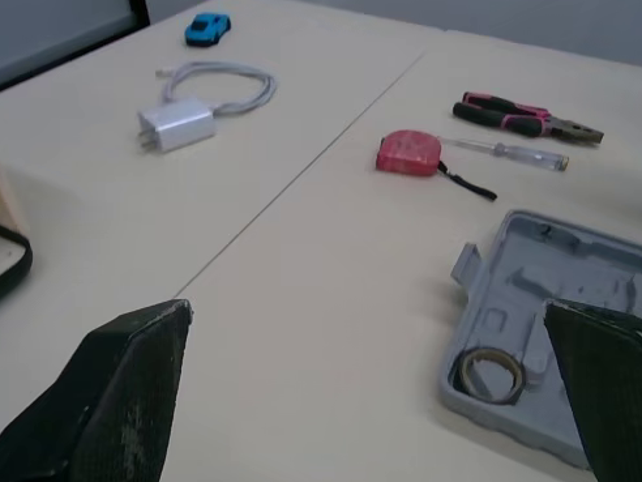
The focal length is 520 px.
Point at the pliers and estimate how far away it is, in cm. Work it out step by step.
Position in the image: (483, 109)
Endpoints: (458, 103), (601, 139)
Span in the image = √((601 − 458)² + (139 − 103)²) = 147 px
Actual span ≈ 15.1 cm
Distance from the camera = focal length × actual span ÷ span in the image = 520 × 15.1 ÷ 147 = 53.4 cm
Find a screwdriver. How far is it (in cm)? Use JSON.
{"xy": [544, 160], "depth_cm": 50.2}
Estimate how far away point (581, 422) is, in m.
0.090
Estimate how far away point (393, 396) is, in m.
0.306
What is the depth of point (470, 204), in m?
0.453
